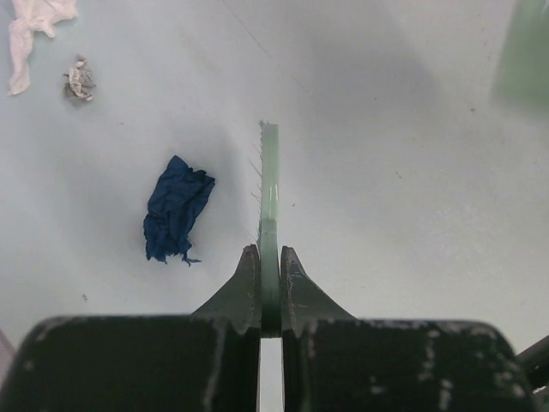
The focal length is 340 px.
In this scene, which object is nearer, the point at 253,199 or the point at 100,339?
the point at 100,339

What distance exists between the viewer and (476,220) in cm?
36.2

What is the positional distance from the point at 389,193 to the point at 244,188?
15.9 centimetres

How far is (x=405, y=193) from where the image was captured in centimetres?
36.5

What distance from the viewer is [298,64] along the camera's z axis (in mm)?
365

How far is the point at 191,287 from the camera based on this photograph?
0.379 metres

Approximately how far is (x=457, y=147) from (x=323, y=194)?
0.153 m

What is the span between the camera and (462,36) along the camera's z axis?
1.166 ft

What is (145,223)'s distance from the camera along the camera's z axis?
0.367 metres

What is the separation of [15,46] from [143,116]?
159 mm

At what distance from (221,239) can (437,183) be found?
0.801 ft

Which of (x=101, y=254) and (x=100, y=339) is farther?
(x=101, y=254)

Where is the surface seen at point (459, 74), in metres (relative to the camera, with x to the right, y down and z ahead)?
(0.196, -0.145, 0.357)

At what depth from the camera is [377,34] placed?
1.180 feet

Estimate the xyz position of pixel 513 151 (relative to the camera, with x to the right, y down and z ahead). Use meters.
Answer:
(0.254, -0.062, 0.357)

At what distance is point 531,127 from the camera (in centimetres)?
35.6

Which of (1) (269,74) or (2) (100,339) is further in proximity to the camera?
(1) (269,74)

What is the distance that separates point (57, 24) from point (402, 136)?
1.330 ft

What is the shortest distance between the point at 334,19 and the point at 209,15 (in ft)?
0.448

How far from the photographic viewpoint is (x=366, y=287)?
14.59 inches

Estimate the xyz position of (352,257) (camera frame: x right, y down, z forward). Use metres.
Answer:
(0.083, 0.054, 0.370)
